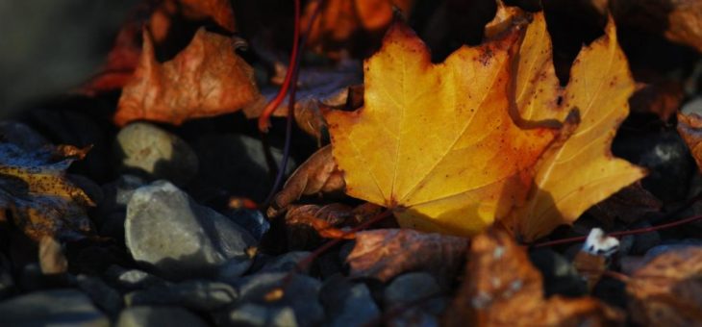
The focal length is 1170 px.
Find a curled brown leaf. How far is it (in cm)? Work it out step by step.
Position in the image: (406, 254)
Opposite edges: (349, 254), (464, 254)
Size in the image = 464 - 349 = 115 px
True size: about 3.3 cm
Depth = focal length * true size / size in the image = 1170 * 3.3 / 115 = 33.6 cm
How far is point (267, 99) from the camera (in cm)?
41.0
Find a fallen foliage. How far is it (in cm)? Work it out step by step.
Position in the image: (481, 135)
Opposite edges: (334, 143), (619, 123)
Size in the image = sqrt((619 - 334)^2 + (143 - 123)^2) = 286 px
True size: about 8.6 cm
Depth = focal length * true size / size in the image = 1170 * 8.6 / 286 = 35.2 cm
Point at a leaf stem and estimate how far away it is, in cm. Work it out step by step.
Position in the image: (339, 239)
Opposite edges: (293, 270), (390, 210)
Size in the image = sqrt((390 - 293)^2 + (270 - 210)^2) = 114 px
True size: about 3.3 cm
Depth = focal length * true size / size in the image = 1170 * 3.3 / 114 = 33.9 cm
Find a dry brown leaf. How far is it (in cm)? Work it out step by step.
Position in the image: (188, 83)
Opposite edges: (120, 100), (249, 67)
Size in the image = sqrt((249 - 120)^2 + (100 - 67)^2) = 133 px
True size: about 4.7 cm
Depth = focal length * true size / size in the image = 1170 * 4.7 / 133 = 41.3 cm
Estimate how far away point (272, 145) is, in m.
0.416
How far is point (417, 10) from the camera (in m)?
0.472
